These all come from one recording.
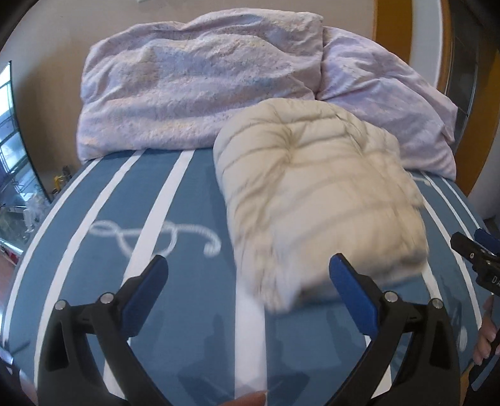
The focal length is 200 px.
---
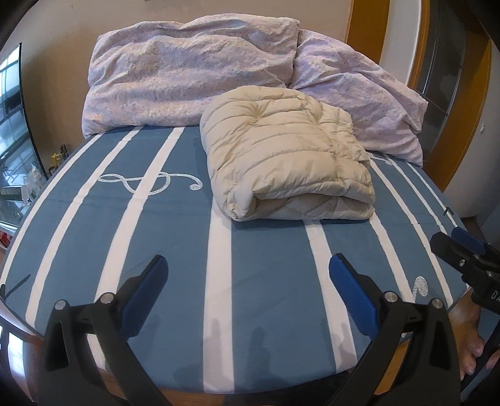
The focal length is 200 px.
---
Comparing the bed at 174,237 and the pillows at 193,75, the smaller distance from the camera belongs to the bed.
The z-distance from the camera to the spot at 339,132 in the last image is 33.4 centimeters.
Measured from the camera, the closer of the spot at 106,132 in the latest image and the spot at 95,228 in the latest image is the spot at 95,228 in the latest image.
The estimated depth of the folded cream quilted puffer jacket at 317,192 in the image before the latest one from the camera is 16.7 centimeters.
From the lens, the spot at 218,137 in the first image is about 28.0 centimeters away.
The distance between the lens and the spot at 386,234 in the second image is 27.9 centimeters.
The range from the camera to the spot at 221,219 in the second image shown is 26.6 centimeters.
